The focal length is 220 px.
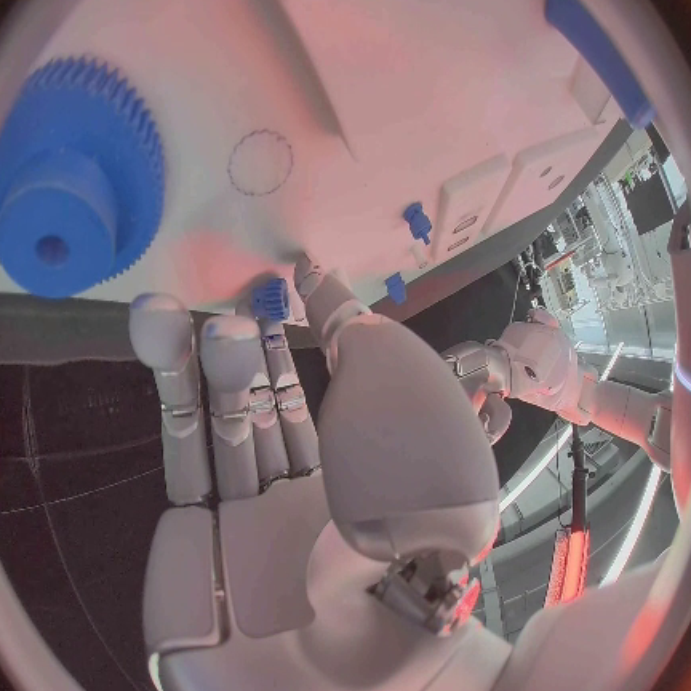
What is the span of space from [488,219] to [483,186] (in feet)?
0.283

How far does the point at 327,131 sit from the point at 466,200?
0.117 meters

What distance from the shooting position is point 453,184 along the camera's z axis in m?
0.116

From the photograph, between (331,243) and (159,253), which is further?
(331,243)

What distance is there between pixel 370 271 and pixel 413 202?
8.3cm

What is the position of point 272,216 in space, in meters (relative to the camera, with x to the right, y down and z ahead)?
(-0.034, -0.049, 0.091)

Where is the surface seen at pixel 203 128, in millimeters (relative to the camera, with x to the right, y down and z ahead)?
(-40, -51, 42)

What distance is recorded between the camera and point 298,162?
0.234 feet

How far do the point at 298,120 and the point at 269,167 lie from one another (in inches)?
0.72

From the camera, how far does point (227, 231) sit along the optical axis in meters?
0.084

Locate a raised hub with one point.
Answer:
(69, 176)

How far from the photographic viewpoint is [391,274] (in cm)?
23.9

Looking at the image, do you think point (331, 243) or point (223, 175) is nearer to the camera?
point (223, 175)

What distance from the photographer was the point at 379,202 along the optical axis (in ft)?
0.379

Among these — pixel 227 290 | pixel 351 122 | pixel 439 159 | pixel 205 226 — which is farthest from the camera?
pixel 227 290

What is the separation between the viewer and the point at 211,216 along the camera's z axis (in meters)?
0.072

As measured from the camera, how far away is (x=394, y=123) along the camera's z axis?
2.66 inches

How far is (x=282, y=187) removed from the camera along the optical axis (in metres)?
0.079
